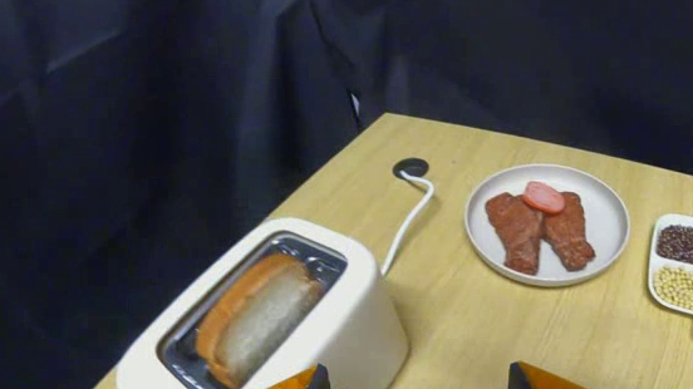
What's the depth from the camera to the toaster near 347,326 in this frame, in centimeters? 25.6 centimeters.
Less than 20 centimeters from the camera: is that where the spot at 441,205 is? Nope.
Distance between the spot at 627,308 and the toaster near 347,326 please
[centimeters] 31.0 centimeters.
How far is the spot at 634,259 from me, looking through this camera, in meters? 0.393 meters.
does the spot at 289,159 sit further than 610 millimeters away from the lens Yep.
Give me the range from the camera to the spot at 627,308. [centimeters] 34.7 centimeters.
